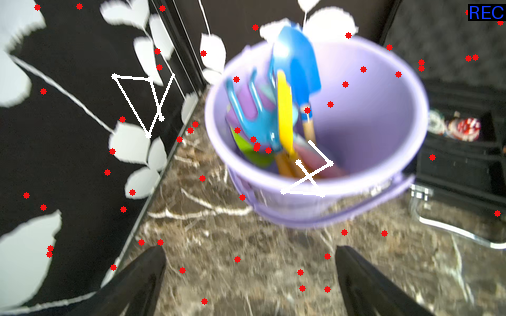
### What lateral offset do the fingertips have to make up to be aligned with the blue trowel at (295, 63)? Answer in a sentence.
The arm's lateral step to align the jaws with the blue trowel at (295, 63) is 0.064 m right.

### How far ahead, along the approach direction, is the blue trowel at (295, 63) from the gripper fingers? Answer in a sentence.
Measured along the approach axis, the fingertips are short of the blue trowel at (295, 63) by 0.205 m.

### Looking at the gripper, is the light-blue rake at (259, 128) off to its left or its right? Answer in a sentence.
Horizontally, the light-blue rake at (259, 128) is offset from the gripper to the right.

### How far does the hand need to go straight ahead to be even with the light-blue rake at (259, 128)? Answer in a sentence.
The forward offset of the light-blue rake at (259, 128) from the gripper's fingertips along the approach axis is 0.162 m.

